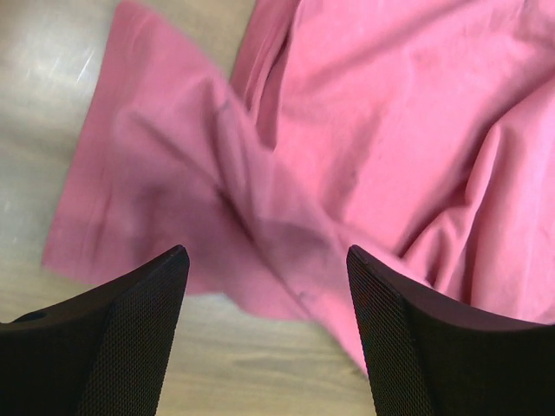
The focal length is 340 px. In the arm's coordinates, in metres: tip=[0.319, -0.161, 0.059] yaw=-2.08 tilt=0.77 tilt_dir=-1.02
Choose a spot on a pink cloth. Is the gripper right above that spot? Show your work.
Pink cloth: pixel (386, 127)
Spot straight below the gripper: (239, 233)
Error right in the image ≈ 0.103 m
Error up in the image ≈ 0.055 m
Image right, in the arm's axes = (cos(yaw), sin(yaw)) = (cos(-2.08), sin(-2.08)) = (-0.487, -0.873)
Image up, in the arm's axes = (-sin(yaw), cos(yaw)) = (0.873, -0.487)
Move = error right × image right + error up × image up = 0.103 × (-0.487, -0.873) + 0.055 × (0.873, -0.487) = (-0.002, -0.117) m
Goal = tip + move = (0.319, -0.161) + (-0.002, -0.117) = (0.317, -0.278) m
Distance to move = √((-0.002)² + (-0.117)²) = 0.117 m
Lined up (within 0.02 m)? 0.117 ≥ 0.02, so no
